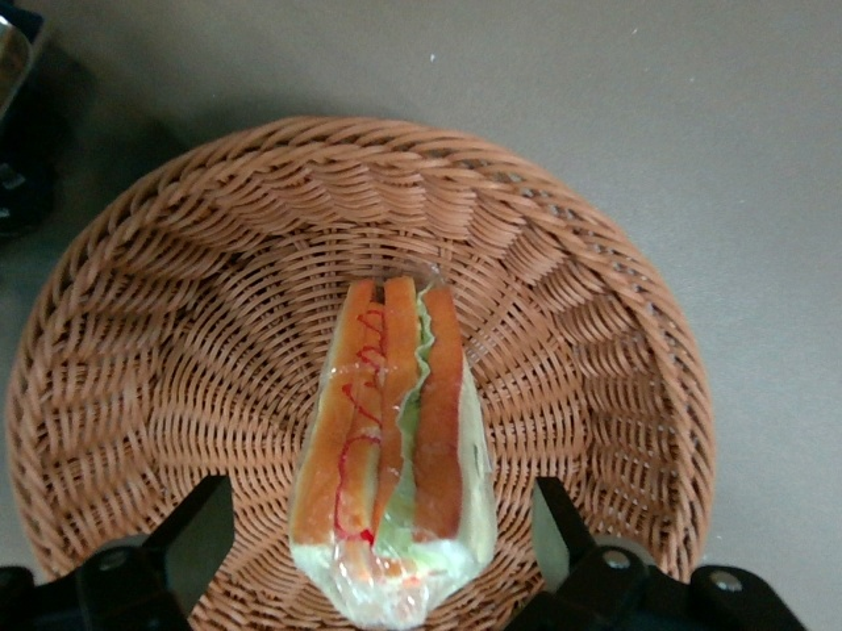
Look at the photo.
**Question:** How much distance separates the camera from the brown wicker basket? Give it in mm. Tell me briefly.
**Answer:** Around 242mm.

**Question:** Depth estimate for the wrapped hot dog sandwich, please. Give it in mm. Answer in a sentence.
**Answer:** It's about 131mm away.

